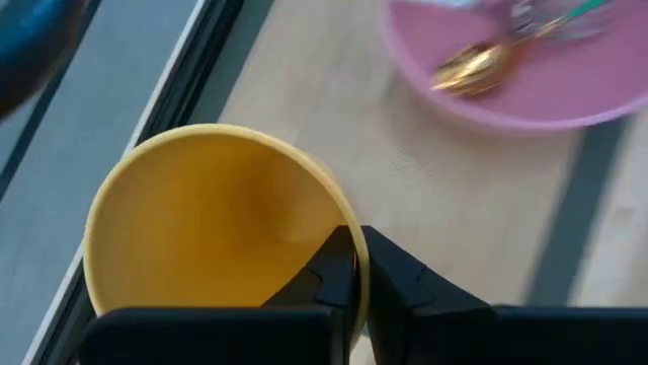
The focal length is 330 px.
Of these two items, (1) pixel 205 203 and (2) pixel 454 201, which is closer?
(1) pixel 205 203

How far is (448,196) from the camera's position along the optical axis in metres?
0.22

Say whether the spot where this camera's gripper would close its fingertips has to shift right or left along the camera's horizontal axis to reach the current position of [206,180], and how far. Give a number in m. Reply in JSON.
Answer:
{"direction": "left", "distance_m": 0.057}

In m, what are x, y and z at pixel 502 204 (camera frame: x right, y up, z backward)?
(0.116, -0.012, -0.215)

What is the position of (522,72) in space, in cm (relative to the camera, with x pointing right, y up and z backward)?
(13.2, 7.6, -21.7)

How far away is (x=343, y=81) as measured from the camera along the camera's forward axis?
0.25 meters

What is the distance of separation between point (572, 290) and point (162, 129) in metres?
0.31

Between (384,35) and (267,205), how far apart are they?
17.2cm

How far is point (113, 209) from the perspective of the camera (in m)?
0.10

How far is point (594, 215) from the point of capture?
0.667 feet

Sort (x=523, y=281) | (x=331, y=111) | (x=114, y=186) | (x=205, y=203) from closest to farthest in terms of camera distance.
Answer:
(x=114, y=186)
(x=205, y=203)
(x=523, y=281)
(x=331, y=111)

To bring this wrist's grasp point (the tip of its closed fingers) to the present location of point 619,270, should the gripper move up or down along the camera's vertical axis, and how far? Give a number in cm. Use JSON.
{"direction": "down", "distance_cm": 3.2}

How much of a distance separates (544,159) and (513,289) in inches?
3.42

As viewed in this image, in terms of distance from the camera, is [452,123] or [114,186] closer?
[114,186]

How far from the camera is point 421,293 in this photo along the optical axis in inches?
2.46

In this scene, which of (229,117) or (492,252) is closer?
(492,252)

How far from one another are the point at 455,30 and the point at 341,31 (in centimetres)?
8.6

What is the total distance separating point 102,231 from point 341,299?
76 mm

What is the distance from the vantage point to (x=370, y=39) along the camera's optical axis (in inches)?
10.04

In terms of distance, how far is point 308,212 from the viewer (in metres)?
0.16

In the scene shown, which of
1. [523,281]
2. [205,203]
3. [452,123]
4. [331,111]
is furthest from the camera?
[331,111]

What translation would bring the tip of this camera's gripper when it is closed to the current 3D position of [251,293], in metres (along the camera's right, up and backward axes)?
(-0.041, -0.025, -0.024)

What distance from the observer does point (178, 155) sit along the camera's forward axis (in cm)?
10.1

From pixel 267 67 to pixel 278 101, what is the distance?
0.03 metres

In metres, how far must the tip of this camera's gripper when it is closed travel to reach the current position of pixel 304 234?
0.06

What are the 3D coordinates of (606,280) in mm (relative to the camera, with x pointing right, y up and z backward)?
(170, -57, -196)

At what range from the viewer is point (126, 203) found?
0.10 meters
